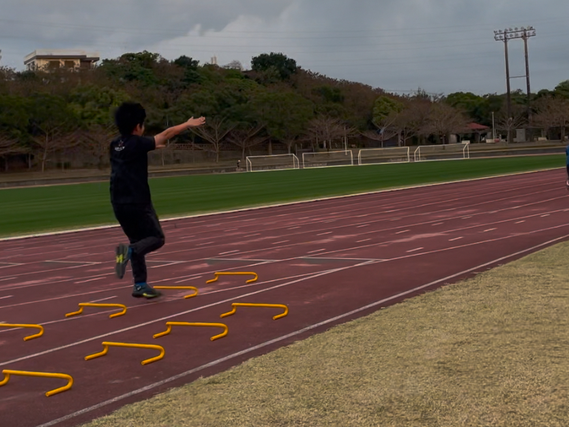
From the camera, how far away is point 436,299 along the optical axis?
25.8 ft

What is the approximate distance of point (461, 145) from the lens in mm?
75457

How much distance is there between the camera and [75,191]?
42.1 metres

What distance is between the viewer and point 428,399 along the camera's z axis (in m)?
4.77

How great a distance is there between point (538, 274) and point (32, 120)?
215 feet

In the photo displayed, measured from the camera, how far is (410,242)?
1317 centimetres

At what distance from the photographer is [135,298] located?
29.9 feet

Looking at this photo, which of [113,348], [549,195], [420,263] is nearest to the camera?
[113,348]

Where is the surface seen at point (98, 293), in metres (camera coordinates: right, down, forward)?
(-2.35, 1.02, 9.76)

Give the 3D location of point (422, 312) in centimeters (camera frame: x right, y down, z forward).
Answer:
(131, 94, 728)

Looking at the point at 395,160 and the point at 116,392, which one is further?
the point at 395,160

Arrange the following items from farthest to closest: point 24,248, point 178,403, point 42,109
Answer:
point 42,109 > point 24,248 > point 178,403

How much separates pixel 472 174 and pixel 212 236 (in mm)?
23644

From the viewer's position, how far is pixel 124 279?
1082cm

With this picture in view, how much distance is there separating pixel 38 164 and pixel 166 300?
6543 cm

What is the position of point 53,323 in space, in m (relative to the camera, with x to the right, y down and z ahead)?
(-2.41, 1.15, 8.01)

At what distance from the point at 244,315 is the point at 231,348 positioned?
124cm

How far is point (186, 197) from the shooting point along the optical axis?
103 feet

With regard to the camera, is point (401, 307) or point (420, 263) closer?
point (401, 307)

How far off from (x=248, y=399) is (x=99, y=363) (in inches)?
73.2

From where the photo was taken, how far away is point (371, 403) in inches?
188

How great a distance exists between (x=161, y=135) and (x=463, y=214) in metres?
11.0
